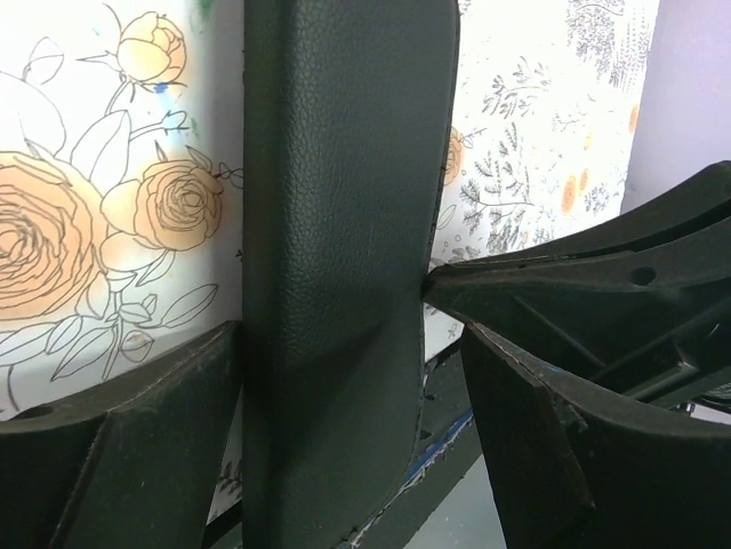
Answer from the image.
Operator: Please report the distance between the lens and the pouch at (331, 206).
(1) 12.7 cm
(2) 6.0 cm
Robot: (1) 12.7 cm
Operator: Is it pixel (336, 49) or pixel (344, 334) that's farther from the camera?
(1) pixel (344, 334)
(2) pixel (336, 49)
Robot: (1) pixel (344, 334)
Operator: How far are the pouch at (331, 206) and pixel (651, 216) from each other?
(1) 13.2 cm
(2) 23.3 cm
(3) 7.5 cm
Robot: (1) 13.2 cm
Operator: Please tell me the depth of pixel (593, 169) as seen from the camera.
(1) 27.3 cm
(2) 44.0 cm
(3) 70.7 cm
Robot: (2) 44.0 cm
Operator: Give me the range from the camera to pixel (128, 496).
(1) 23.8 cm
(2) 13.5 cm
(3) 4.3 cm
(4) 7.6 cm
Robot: (4) 7.6 cm
